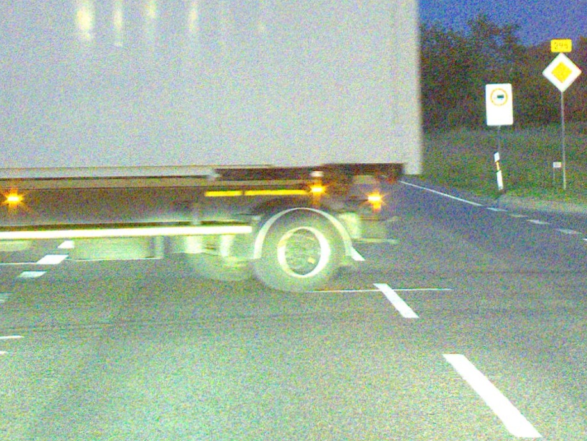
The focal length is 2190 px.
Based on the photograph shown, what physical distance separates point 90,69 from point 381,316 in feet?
12.0

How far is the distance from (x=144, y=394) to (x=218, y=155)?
742 centimetres

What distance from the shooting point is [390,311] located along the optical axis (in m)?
18.6

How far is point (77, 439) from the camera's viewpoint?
429 inches

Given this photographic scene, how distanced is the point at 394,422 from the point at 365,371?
246cm

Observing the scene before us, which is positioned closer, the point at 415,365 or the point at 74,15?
the point at 415,365

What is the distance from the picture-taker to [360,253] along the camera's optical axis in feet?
67.9

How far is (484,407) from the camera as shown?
39.5 ft

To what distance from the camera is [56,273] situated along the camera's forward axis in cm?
2346

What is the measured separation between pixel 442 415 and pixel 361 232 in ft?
29.4

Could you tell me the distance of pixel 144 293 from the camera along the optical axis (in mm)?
20205

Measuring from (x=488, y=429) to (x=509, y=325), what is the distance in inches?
240

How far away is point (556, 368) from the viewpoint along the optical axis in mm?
14088

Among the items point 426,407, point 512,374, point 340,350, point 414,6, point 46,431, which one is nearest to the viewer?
point 46,431

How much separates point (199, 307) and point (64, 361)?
469 cm

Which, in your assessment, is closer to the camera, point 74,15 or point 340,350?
point 340,350

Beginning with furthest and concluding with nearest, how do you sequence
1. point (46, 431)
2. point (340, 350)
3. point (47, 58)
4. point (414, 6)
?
point (414, 6) → point (47, 58) → point (340, 350) → point (46, 431)

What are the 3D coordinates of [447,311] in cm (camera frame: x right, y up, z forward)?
(130, -76, 1863)

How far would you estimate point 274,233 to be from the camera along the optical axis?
2031cm

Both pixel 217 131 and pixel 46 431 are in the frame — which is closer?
pixel 46 431

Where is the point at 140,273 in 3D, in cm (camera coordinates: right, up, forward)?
(-164, -57, 2351)

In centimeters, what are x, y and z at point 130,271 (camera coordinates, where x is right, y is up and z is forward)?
(-177, -55, 2379)

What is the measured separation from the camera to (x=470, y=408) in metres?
12.0
